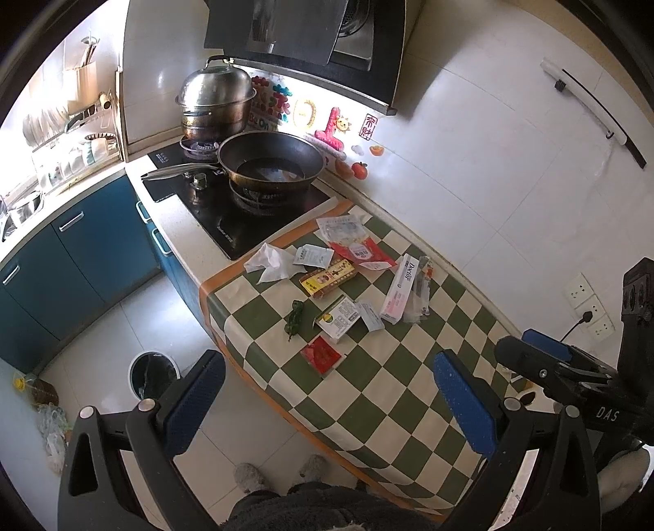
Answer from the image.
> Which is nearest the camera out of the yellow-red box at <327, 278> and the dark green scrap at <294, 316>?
The dark green scrap
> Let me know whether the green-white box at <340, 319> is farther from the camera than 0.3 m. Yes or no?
Yes
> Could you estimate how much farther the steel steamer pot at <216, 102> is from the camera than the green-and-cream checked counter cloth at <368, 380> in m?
0.109 m
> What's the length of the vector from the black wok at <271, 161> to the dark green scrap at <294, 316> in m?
0.531 m
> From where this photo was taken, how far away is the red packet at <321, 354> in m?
0.500 m
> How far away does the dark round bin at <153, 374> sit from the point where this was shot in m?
0.840 m
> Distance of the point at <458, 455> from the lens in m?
0.423 m
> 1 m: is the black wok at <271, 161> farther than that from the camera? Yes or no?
No
